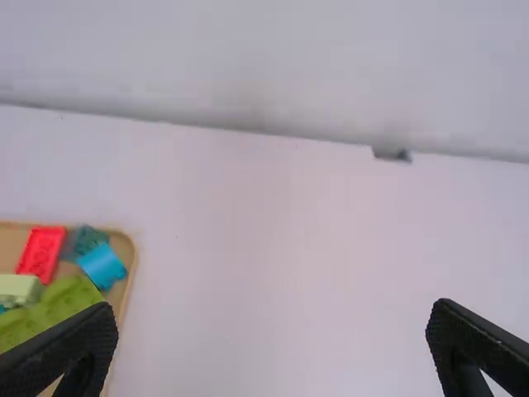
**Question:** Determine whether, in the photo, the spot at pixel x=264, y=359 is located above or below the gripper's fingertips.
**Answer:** In the photo, the spot at pixel x=264, y=359 is below the gripper's fingertips.

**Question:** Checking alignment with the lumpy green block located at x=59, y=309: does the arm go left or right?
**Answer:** Left, judging by the image.

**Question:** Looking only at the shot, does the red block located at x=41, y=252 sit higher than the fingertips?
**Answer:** Yes.

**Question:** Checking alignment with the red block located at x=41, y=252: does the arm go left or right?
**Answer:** Left, judging by the image.

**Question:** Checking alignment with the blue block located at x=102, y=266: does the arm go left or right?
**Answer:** Left, judging by the image.

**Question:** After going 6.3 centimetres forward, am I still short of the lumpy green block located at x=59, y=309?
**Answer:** yes

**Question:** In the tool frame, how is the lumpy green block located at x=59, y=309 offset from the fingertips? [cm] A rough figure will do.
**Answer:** The gripper should go 19 centimetres to the left, 14 centimetres down and 14 centimetres forward.

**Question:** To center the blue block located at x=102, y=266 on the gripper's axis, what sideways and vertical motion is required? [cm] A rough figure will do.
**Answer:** The sideways and vertical offset from the gripper's axis to the blue block located at x=102, y=266 is 17 centimetres to the left and 12 centimetres down.

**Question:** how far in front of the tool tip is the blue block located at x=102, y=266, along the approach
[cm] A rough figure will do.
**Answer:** About 18 centimetres along the axis.

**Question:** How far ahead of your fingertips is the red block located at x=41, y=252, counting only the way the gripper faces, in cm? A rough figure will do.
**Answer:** I'd say 20 centimetres.

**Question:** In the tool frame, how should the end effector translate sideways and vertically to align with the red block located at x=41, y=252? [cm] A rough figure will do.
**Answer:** Aligning the claw with the red block located at x=41, y=252 in gripper coordinates takes 23 centimetres to the left and 12 centimetres down.

